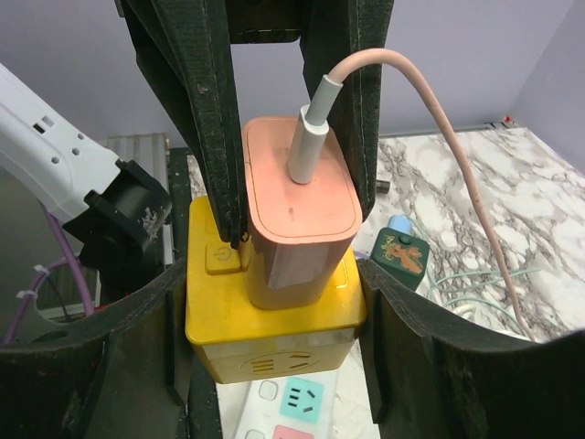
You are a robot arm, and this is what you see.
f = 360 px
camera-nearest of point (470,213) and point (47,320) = Point (47,320).
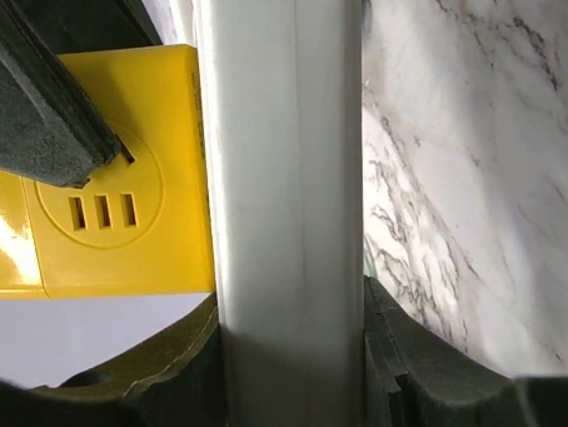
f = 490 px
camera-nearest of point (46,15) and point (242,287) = Point (242,287).
